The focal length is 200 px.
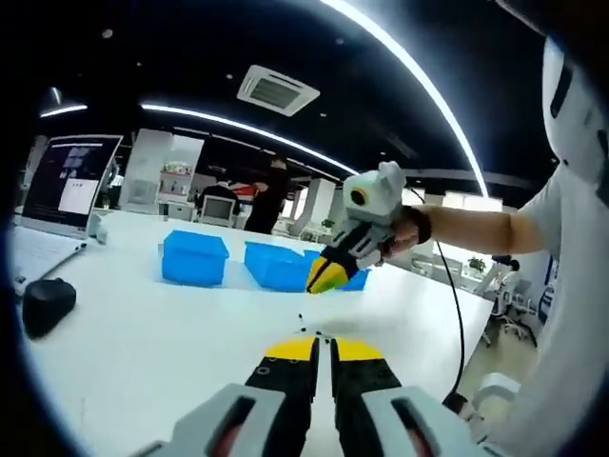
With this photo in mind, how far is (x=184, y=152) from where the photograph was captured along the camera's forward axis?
297.5cm

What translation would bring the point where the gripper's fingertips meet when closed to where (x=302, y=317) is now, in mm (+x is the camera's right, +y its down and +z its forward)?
(-21, 51, 150)

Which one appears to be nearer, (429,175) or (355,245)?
(355,245)

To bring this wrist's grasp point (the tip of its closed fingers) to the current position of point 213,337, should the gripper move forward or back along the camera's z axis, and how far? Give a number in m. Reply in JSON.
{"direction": "forward", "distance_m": 0.046}

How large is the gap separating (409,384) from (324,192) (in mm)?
5046

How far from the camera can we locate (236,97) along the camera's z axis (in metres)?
2.291

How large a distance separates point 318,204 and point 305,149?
54.94 inches

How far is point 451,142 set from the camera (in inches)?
91.02

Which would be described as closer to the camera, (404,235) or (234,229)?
(404,235)

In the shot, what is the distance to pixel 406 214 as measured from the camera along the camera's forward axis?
27.1 cm

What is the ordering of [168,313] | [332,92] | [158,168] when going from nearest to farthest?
[168,313] < [332,92] < [158,168]

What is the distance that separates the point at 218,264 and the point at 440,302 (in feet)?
1.930

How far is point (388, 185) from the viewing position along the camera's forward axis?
9.27 inches

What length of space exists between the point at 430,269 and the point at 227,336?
92.09 inches

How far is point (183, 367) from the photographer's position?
0.370 ft

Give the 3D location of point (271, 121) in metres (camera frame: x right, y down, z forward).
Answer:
(-0.858, -2.274, 3.063)

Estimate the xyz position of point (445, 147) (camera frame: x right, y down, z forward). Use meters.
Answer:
(2.088, -1.636, 2.518)

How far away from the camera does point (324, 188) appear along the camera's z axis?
194.99 inches

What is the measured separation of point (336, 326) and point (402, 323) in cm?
13.7

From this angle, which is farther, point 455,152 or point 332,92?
point 455,152

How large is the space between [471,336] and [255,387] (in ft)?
1.364

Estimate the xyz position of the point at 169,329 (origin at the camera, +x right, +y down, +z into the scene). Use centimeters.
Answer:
(-15.1, 8.4, 14.9)

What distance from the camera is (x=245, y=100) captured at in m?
2.191

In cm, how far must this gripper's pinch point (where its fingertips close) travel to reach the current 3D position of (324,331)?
13.7

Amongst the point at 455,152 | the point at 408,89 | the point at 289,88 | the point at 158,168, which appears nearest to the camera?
the point at 408,89

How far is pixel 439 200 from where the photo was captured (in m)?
4.152

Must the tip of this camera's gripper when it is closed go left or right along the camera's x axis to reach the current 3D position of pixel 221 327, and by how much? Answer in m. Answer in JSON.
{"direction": "left", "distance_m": 0.107}
